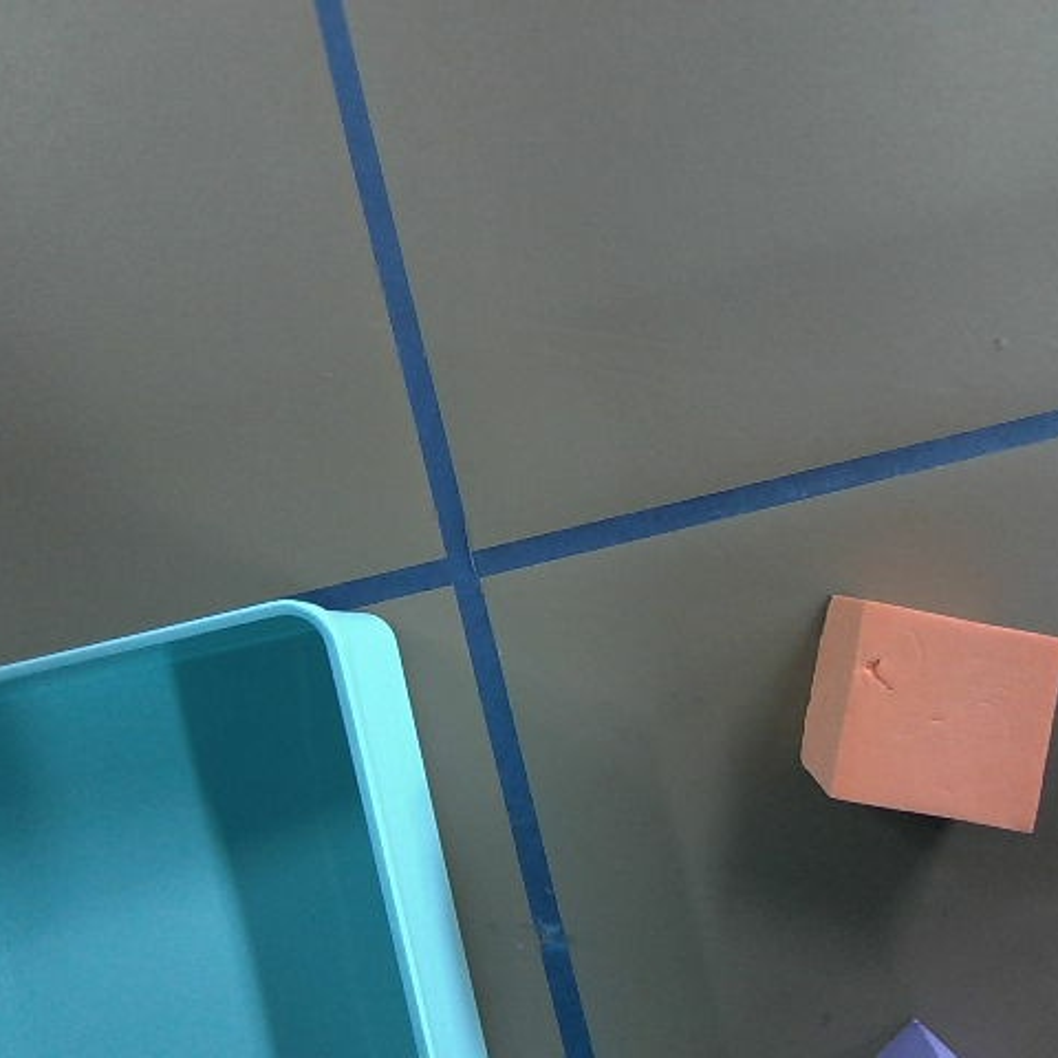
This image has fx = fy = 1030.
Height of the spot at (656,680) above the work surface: 0.0 centimetres.
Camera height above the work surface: 36.7 centimetres.
